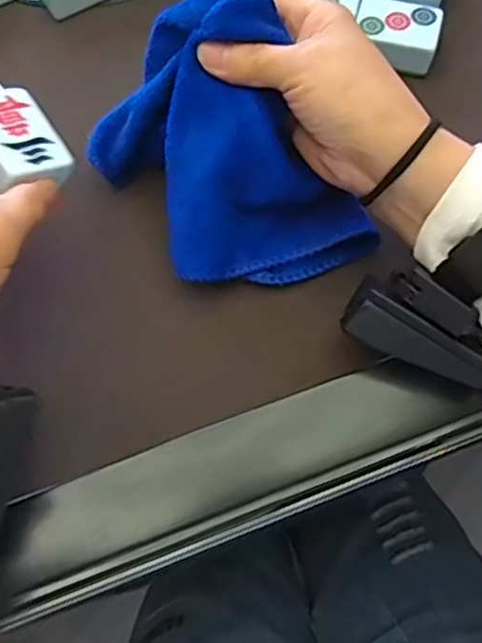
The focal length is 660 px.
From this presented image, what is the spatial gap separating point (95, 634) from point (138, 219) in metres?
0.83

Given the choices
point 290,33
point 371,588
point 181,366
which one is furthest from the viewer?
point 371,588

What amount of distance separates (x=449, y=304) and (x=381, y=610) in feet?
1.10

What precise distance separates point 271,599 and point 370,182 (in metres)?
0.40

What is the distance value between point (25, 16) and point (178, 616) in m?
0.47

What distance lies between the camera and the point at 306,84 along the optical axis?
0.30 metres

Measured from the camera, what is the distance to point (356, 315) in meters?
0.32

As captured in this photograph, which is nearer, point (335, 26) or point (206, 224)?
point (335, 26)

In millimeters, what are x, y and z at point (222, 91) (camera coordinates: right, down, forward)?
(-9, -117, 327)

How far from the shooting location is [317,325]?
37.8 cm

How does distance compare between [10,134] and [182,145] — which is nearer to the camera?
[10,134]

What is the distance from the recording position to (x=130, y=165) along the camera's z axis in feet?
1.24

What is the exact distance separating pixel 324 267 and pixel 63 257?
0.15m

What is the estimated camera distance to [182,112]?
33.4 centimetres

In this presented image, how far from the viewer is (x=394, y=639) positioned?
20.98 inches

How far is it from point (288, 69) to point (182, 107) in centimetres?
6.1

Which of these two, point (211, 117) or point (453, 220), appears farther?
point (211, 117)

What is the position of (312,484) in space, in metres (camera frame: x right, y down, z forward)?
(0.036, 0.083, 0.361)

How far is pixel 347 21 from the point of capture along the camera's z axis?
31.2cm

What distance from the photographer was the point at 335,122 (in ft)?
0.98

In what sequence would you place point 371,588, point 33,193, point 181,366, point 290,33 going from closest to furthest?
point 33,193
point 290,33
point 181,366
point 371,588

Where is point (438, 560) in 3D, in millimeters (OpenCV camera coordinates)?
(155, 186, 567)

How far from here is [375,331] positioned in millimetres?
321
